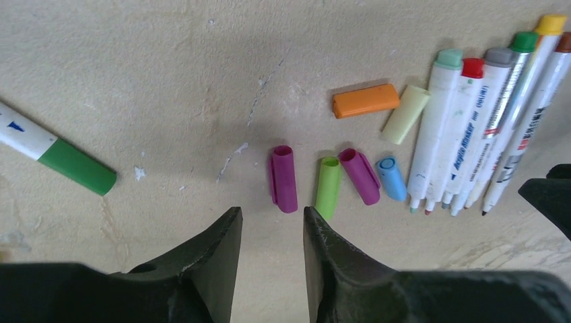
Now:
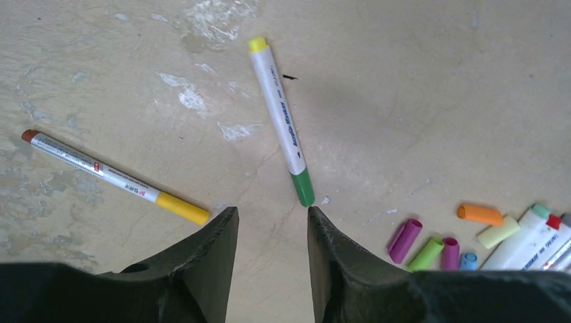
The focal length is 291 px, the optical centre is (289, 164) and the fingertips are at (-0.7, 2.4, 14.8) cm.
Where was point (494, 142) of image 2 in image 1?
out of view
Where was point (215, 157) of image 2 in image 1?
out of view
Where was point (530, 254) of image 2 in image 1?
[461, 126]
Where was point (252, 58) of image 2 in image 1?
out of view
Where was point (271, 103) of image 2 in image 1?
out of view
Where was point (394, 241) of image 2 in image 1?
[272, 186]
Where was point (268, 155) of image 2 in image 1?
out of view
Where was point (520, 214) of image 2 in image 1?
[426, 76]
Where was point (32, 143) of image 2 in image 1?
out of view
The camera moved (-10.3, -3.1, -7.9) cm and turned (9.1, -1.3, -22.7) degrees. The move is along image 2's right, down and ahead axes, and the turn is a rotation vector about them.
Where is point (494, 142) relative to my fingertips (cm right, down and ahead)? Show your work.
In image 1: out of view, so can't triangulate
Depth: about 20.0 cm
Right of the camera: about 14.3 cm
Down from the camera: about -1.6 cm
From the fingertips = (right, down, depth) - fingertips = (14.3, -1.6, 20.0) - (-0.7, 2.4, 14.8) = (15.0, -4.0, 5.2) cm
Between the fingers? no
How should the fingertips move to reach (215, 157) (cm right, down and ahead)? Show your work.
In image 1: out of view, so can't triangulate
Depth: about 21.5 cm
Right of the camera = (x - centre x) * depth / focal length = (215 - 289) * 21.5 / 291 = -5.5 cm
Down from the camera = (y - centre y) * depth / focal length = (157 - 164) * 21.5 / 291 = -0.5 cm
From the fingertips = (right, down, depth) - fingertips = (-5.5, -0.5, 21.5) - (-0.7, 2.4, 14.8) = (-4.8, -2.9, 6.7) cm
Between the fingers? no
